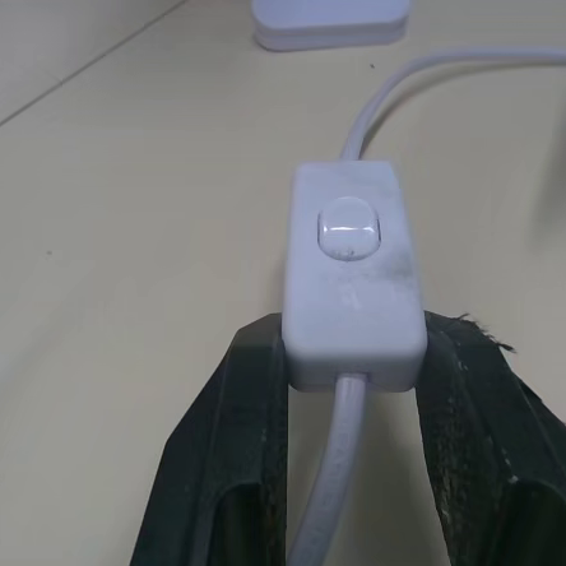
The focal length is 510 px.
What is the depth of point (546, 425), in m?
0.064
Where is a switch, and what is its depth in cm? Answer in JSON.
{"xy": [351, 256], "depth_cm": 9.1}
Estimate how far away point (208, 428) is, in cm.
6.6
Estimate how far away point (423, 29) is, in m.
0.237
